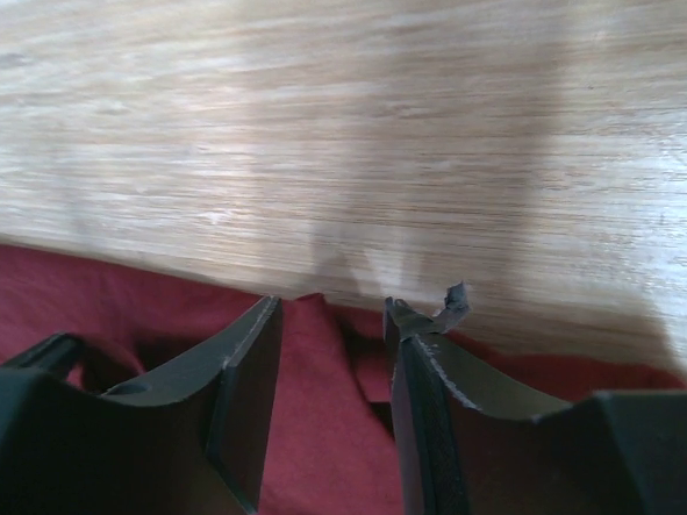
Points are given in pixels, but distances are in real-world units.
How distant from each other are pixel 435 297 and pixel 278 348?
56mm

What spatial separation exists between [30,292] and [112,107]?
0.15 meters

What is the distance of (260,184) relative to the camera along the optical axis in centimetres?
16.7

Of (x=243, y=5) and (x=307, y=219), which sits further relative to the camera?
(x=307, y=219)

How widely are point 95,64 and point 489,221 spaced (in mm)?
161

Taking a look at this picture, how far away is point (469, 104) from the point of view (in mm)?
125

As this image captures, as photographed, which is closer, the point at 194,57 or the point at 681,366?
the point at 681,366

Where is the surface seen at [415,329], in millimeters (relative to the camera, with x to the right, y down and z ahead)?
(18, 18, 114)

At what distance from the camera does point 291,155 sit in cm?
15.6

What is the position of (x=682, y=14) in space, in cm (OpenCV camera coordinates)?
(7.4, -5.3, 9.9)

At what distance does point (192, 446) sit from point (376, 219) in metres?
0.10

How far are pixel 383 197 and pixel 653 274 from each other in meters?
0.08

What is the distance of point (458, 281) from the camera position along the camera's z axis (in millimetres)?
150

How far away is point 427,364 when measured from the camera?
0.09 meters

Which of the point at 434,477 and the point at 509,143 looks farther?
the point at 509,143

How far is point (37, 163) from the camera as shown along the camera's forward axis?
0.22m

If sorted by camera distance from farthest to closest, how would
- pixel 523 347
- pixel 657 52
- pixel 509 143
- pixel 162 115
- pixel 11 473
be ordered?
pixel 162 115 > pixel 523 347 > pixel 509 143 > pixel 657 52 > pixel 11 473

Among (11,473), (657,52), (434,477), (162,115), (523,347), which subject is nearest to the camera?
(11,473)

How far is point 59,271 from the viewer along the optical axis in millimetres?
242

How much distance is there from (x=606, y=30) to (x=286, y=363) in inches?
6.20

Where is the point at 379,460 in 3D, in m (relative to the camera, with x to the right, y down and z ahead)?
(0.015, 0.084, 0.189)

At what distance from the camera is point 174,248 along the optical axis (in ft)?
0.66

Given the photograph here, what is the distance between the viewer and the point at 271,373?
12.6 cm
